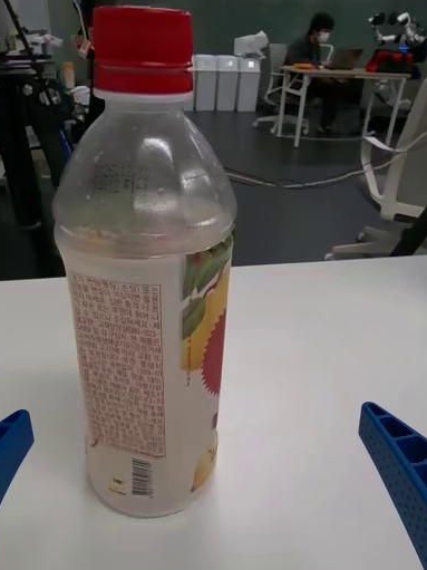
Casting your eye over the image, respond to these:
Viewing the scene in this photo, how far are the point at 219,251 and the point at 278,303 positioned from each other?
0.239 meters

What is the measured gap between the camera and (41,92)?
0.581 m

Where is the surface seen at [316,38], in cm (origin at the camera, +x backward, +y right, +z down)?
(-471.8, 109.0, -262.3)

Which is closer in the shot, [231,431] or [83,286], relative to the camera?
[83,286]

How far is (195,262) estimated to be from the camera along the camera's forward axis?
0.146 metres

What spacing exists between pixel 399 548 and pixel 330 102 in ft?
18.373

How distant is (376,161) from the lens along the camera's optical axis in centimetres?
207.8

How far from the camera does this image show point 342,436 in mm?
256

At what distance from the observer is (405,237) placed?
97.9 cm

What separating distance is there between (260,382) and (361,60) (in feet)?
20.615

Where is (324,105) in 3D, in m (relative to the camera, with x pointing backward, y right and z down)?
(-5.196, 1.304, -2.103)

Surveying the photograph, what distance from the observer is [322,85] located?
505.1cm

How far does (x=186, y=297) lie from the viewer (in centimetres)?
15.3

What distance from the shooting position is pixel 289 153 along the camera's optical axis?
14.854ft

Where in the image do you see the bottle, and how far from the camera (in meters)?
(148, 271), 0.141 meters

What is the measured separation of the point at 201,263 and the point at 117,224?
3.1 centimetres

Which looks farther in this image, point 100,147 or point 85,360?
point 85,360

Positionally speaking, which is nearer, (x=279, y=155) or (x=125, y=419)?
(x=125, y=419)
